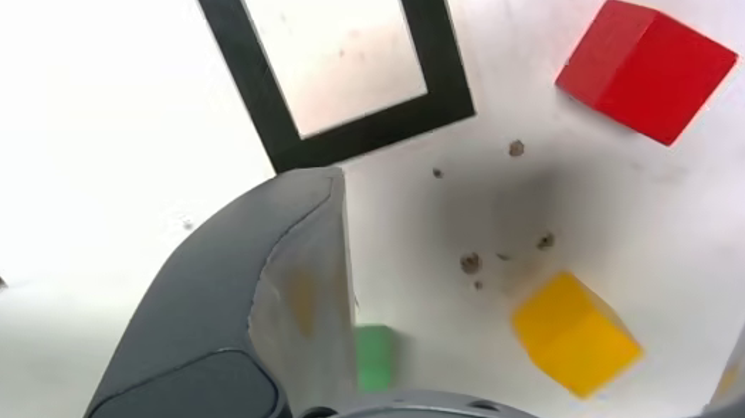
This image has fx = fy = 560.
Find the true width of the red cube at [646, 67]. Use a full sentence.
A gripper closing on the red cube at [646, 67] needs an opening of about 55 mm.
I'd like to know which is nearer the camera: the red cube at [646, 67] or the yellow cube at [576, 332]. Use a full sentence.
In this photo, of the red cube at [646, 67] and the yellow cube at [576, 332], the one closer to the camera is the red cube.
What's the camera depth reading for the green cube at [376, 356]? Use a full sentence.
The camera depth at the green cube at [376, 356] is 294 mm.
